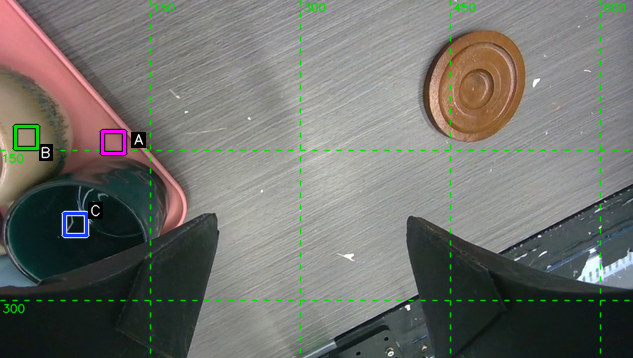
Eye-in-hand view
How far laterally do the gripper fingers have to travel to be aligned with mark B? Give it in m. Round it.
0.18 metres to the left, roughly.
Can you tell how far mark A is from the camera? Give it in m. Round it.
Roughly 0.28 metres from the viewpoint.
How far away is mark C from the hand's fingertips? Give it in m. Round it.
My estimate: 0.24 metres.
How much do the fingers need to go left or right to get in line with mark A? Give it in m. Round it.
Roughly 0.18 metres to the left for mark A.
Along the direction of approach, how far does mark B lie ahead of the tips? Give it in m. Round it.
0.07 metres or so.
